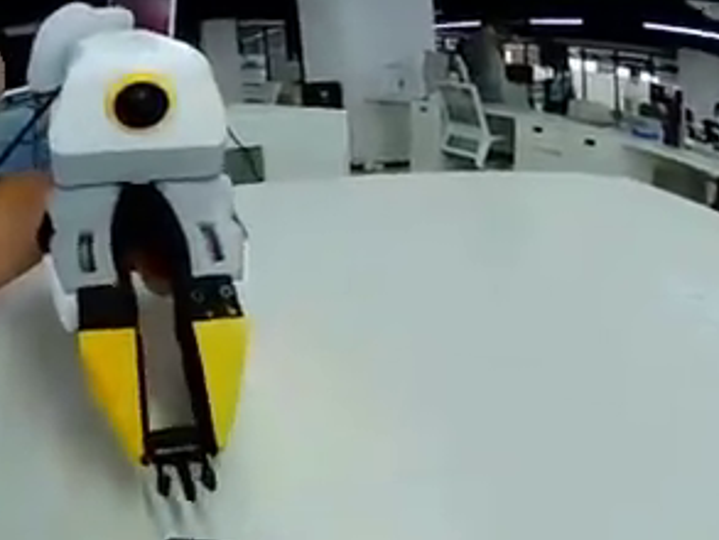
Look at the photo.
- i need the depth for the bench @ (585, 511)
Measure in cm. Digits only.
= 17.5
- which is deeper point (28, 389) or point (457, 312)
= point (457, 312)
- I'm wondering how far the bench @ (585, 511) is from point (28, 389). Measure in cm. Digits only.
= 27.0
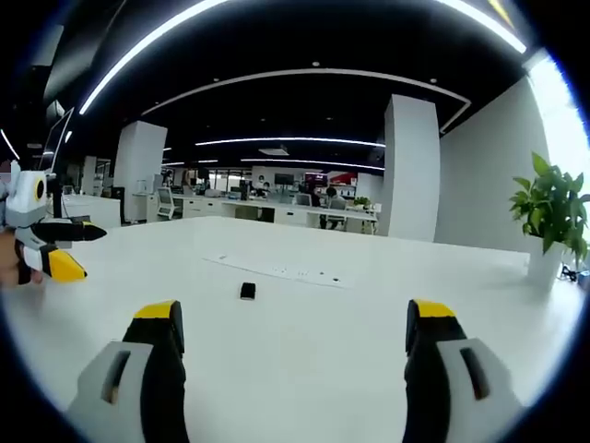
- i need the depth for the long white strip @ (277, 269)
Measure in cm. Digits only.
= 36.3
- which is deeper the buckle @ (247, 291) or point (139, 306)
= buckle @ (247, 291)
- I'm wondering how far point (400, 216) is from the buckle @ (247, 291). Measure in cm. Digits only.
= 236.4
